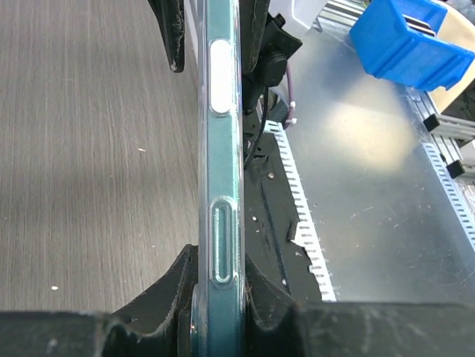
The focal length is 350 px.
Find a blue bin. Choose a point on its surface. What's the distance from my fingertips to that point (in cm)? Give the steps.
Where the fingertips would meet: at (215, 254), depth ≈ 14.9 cm
Blue bin: at (395, 52), depth ≈ 65.9 cm
Ahead = object depth − fingertip depth = 65.9 − 14.9 = 51.0 cm
Right of the fingertips ≈ 33.5 cm
Down from the fingertips ≈ -32.6 cm
Distance = √(ahead² + right² + down²) = √(51.0² + 33.5² + (-32.6)²) = 69.2 cm
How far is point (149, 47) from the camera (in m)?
0.500
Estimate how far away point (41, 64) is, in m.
0.413
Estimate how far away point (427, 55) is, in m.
0.674
